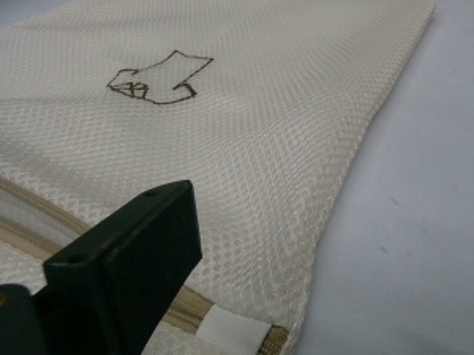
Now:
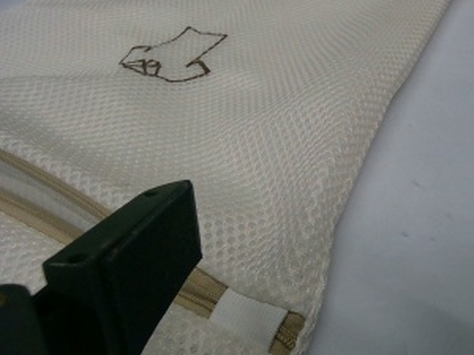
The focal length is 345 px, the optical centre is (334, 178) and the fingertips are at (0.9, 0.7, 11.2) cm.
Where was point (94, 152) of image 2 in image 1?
[82, 174]
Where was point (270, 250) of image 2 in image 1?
[255, 266]
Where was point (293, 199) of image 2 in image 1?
[276, 217]
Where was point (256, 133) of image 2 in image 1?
[241, 154]
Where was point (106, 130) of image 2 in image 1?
[94, 152]
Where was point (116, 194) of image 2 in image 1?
[104, 215]
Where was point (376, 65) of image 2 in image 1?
[356, 89]
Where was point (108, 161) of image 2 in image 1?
[95, 183]
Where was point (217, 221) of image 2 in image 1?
[203, 240]
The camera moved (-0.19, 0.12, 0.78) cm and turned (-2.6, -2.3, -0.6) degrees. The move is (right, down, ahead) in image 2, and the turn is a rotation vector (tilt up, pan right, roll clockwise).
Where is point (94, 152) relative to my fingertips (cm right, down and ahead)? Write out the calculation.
Same point in image 1: (82, 174)
Lens distortion: small
With the camera's turn undone = (82, 174) rotated by (2.6, 2.3, 0.6) degrees = (102, 156)
Parallax in x = 102 - 94 = 8 px, too small to triangulate
Depth ≈ 14.9 cm
Right of the camera = (x - centre x) · depth / focal length = (94 - 334) · 14.9 / 345 = -10.4 cm
Down from the camera = (y - centre y) · depth / focal length = (152 - 178) · 14.9 / 345 = -1.1 cm
Offset = (right, down, depth) - fingertips = (-10.4, -1.1, 14.9) - (0.9, 0.7, 11.2) = (-11.3, -1.8, 3.7) cm
If I closed now, would that point be between the fingertips? no
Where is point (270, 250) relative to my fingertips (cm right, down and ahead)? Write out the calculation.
Same point in image 1: (255, 266)
Lens distortion: small
With the camera's turn undone = (255, 266) rotated by (2.6, 2.3, 0.6) degrees = (269, 248)
Parallax in y = 248 - 250 = -2 px, too small to triangulate
Depth ≈ 11.8 cm
Right of the camera = (x - centre x) · depth / focal length = (270 - 334) · 11.8 / 345 = -2.2 cm
Down from the camera = (y - centre y) · depth / focal length = (250 - 178) · 11.8 / 345 = 2.5 cm
Offset = (right, down, depth) - fingertips = (-2.2, 2.5, 11.8) - (0.9, 0.7, 11.2) = (-3.1, 1.8, 0.6) cm
If I closed now, would that point be between the fingertips? no
